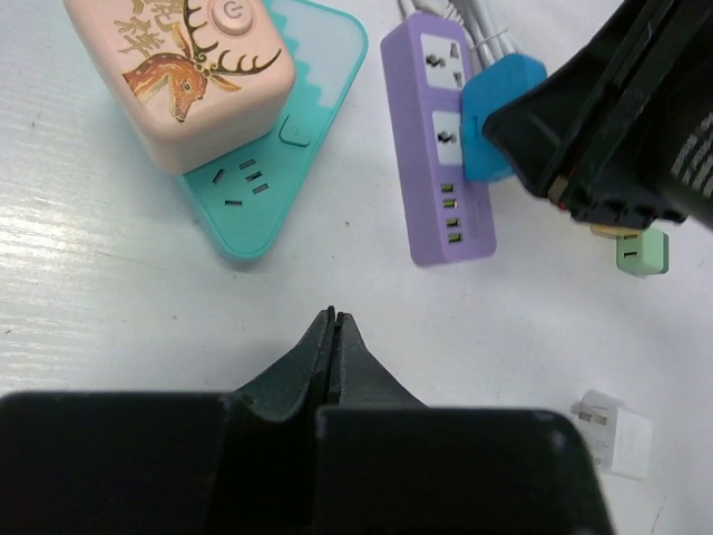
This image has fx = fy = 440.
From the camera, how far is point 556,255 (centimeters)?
approximately 36.7 cm
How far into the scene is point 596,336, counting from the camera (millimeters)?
approximately 388 mm
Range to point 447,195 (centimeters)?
approximately 26.6 cm
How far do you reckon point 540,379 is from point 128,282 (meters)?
approximately 0.302 m
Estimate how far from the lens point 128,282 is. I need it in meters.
approximately 0.202 m
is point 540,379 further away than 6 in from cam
yes
